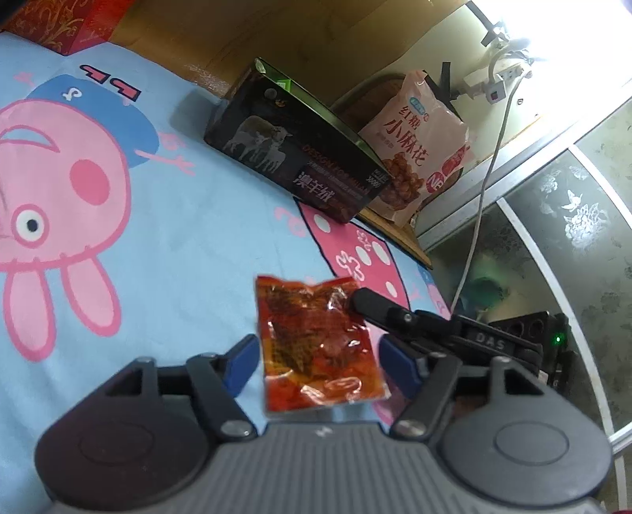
Input: distance from camera to the blue cartoon sheet at (177, 237)?
A) 6 inches
B) 3 inches
C) 2 inches
D) 4 inches
Output: A) 6 inches
Input: Estimate how far from the lens the small red snack packet at (316, 343) is.
A) 10 inches
B) 7 inches
Output: B) 7 inches
Input: At what distance from the camera does the dark open box at (296, 154) appear?
A) 11 inches
B) 2 inches
C) 6 inches
D) 3 inches
Output: A) 11 inches
Input: I want to know how far the surface at (254, 26) is from the camera.
A) 44 inches
B) 5 inches
C) 22 inches
D) 11 inches
Output: D) 11 inches
Input: i need the depth for the surface at (160, 337)
A) 18 inches
B) 11 inches
C) 7 inches
D) 5 inches
Output: D) 5 inches
